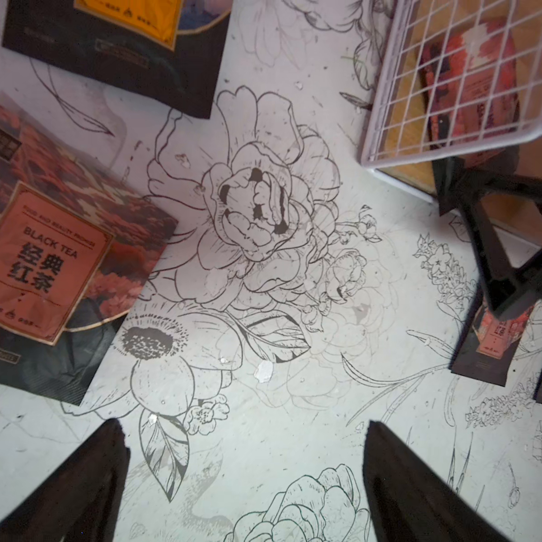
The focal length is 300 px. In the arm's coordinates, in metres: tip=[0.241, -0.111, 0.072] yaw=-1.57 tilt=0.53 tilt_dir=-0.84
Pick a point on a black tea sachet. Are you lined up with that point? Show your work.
Black tea sachet: pixel (15, 263)
Going straight down, the gripper lands at: (196, 356)
Offset right in the image ~ -0.070 m
Offset up in the image ~ 0.048 m
Image right, in the arm's axes = (cos(yaw), sin(yaw)) = (cos(-1.57), sin(-1.57)) = (0.001, -1.000)
Image up, in the arm's axes = (-sin(yaw), cos(yaw)) = (1.000, 0.001)
Move = offset right * image right + offset up * image up = -0.070 * (0.001, -1.000) + 0.048 * (1.000, 0.001) = (0.048, 0.070) m
New position = tip + move = (0.241, -0.111) + (0.048, 0.070) = (0.289, -0.041) m
Length of the move = sqrt(0.048**2 + 0.070**2) = 0.085 m
Lined up (within 0.02 m)? 0.085 >= 0.02, so no
